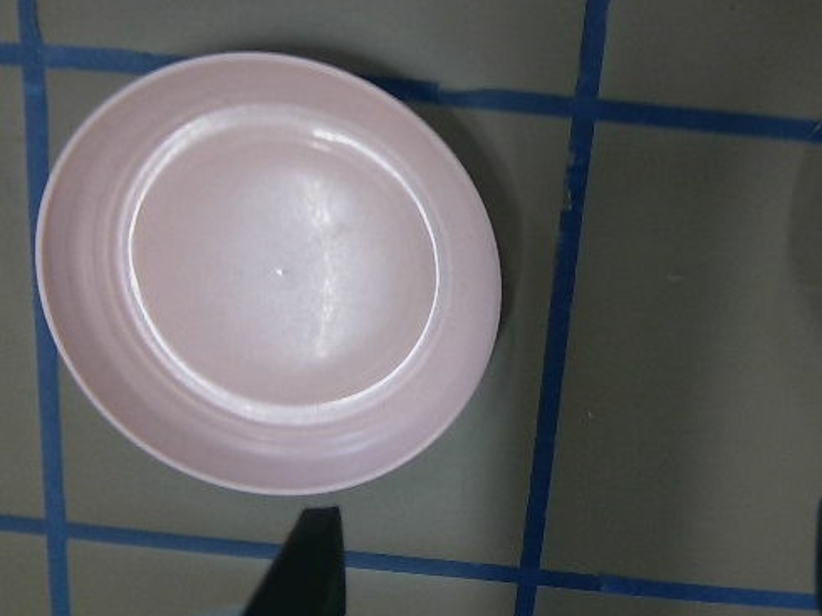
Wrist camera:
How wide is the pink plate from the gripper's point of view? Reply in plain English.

I'd put it at 20.2 cm.

